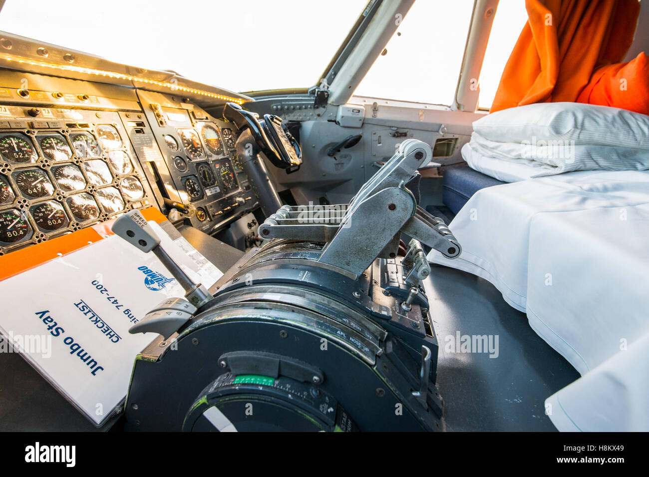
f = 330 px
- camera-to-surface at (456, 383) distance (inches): 15.7
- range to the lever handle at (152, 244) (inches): 13.1
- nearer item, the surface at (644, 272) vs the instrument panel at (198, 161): surface at (644, 272)
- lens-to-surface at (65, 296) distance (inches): 17.1
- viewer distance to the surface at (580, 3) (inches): 32.3
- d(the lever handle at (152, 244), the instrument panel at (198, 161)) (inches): 23.1
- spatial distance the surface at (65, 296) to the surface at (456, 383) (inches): 20.0
